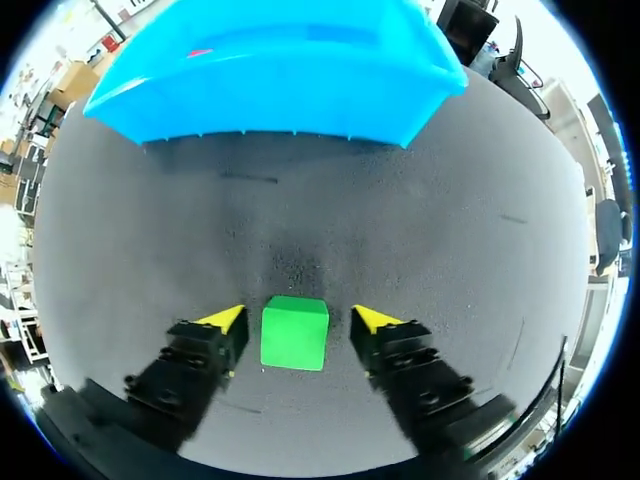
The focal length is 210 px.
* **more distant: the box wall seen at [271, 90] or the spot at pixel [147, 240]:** The spot at pixel [147, 240]
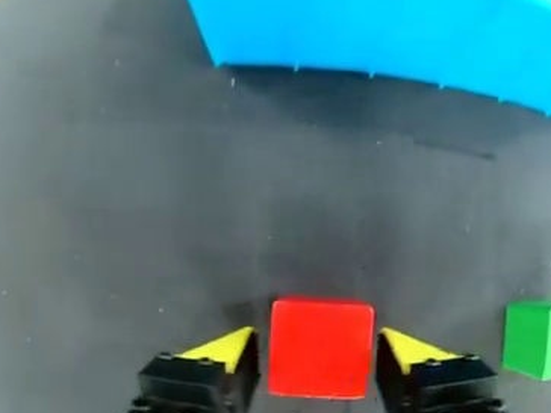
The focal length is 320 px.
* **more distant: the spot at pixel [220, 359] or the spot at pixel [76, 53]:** The spot at pixel [76, 53]
